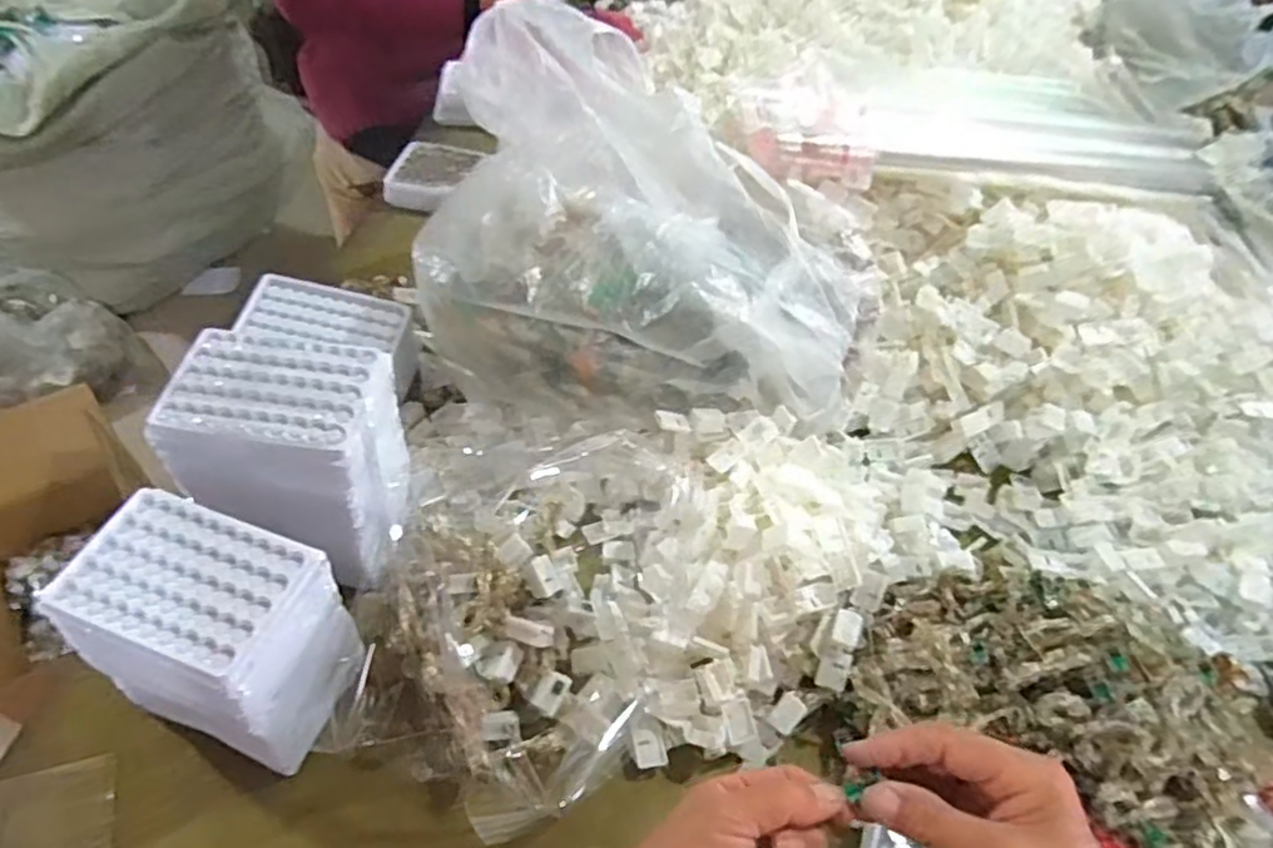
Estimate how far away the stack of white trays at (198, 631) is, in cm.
47.7
